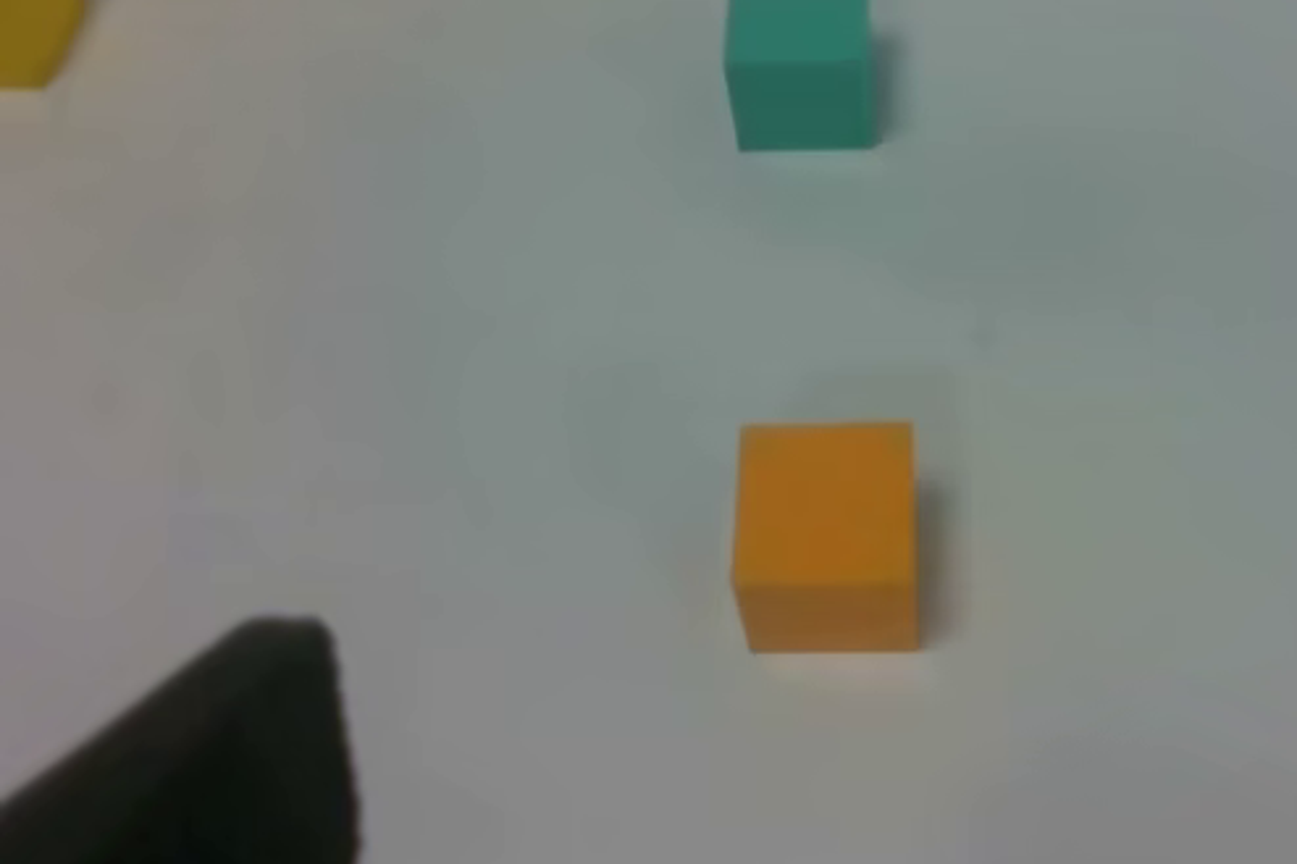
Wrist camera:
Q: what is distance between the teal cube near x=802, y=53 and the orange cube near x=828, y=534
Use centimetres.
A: Straight line: 15.1 cm.
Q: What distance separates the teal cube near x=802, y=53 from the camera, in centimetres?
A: That's 44.1 cm.
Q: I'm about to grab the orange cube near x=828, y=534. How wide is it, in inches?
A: I'd say 1.6 in.
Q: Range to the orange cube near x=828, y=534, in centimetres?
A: The camera is 34.9 cm from the orange cube near x=828, y=534.
